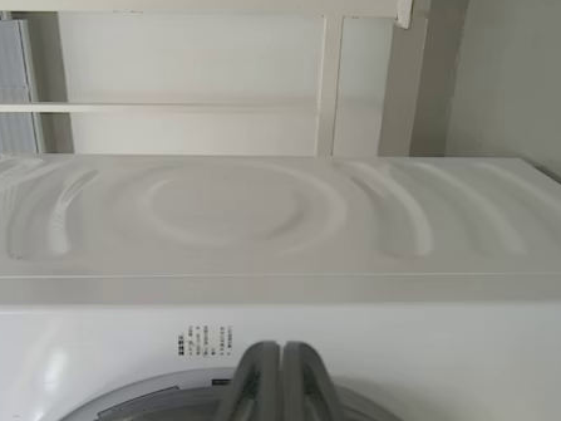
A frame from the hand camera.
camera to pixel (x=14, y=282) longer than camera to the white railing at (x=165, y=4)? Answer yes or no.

no

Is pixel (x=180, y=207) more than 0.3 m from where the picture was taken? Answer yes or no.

yes

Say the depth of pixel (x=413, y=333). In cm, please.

That's 49.3 cm.

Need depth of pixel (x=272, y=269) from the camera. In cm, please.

52.2 cm from the camera.

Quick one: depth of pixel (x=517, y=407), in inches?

About 21.0 in from the camera.

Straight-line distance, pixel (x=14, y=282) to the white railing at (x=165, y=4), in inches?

Somewhere around 29.3 in.

